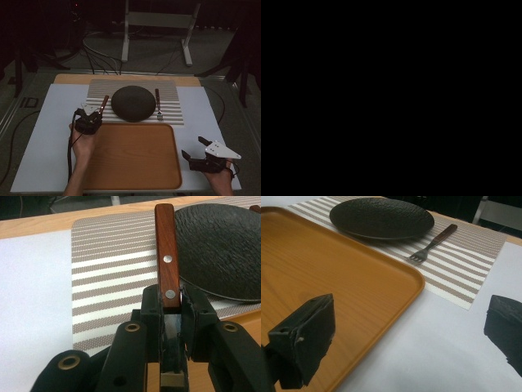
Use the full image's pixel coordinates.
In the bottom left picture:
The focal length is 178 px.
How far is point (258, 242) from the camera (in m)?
0.278
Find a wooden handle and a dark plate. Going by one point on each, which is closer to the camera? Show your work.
Wooden handle: at (165, 253), depth ≈ 10.3 cm
Dark plate: at (242, 248), depth ≈ 27.0 cm
Compare the depths: 10.3 < 27.0
Answer: wooden handle
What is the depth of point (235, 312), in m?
0.211
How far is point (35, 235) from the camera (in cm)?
29.6
